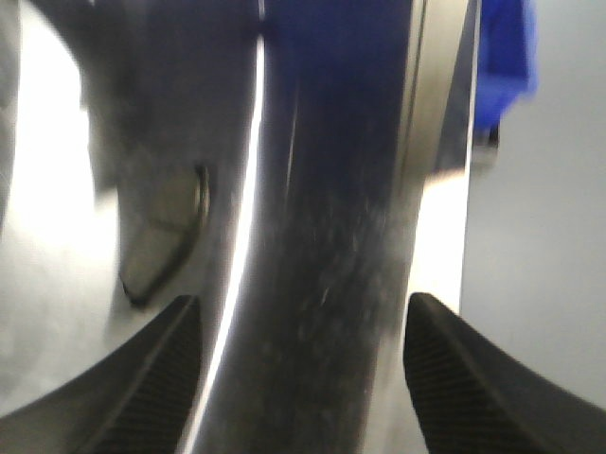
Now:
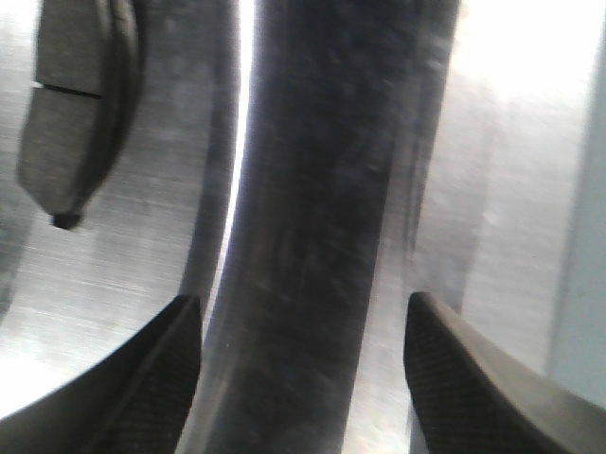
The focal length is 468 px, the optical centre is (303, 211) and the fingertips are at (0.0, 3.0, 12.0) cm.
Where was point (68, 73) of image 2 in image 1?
[171, 218]
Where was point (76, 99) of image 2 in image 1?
[168, 232]
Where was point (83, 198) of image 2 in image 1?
[156, 288]
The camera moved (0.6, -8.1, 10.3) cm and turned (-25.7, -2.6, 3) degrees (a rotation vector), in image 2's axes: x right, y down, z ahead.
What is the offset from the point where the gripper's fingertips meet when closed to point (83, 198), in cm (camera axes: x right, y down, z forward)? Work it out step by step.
Match in image 1: (156, 288)
Lens distortion: small
Corrected for the turn = (156, 288) rotated by (25.7, 2.6, -3) degrees = (175, 81)
Disparity in y = 81 - 198 = -117 px
Pixels from centre = 81 - 211 = -130 px
Depth = (focal length · move down - pixels from centre · move ahead) / disparity = (468 · (-8.1) - (-130) · 10.3) / (-117) = (-3790.8 - (-1339)) / (-117) = -2451.8 / (-117) = 21.0 cm
Right of the camera = (x - centre x) · depth / focal length = (83 - 303) · 21.0 / 468 = -9.9 cm
Down from the camera = (y - centre y) · depth / focal length = (198 - 211) · 21.0 / 468 = -0.6 cm
Offset = (right, down, depth) - fingertips = (-9.9, -0.6, 21.0) - (0.0, 3.0, 12.0) = (-9.9, -3.6, 9.0) cm
Would the fingertips close on that exact spot? no
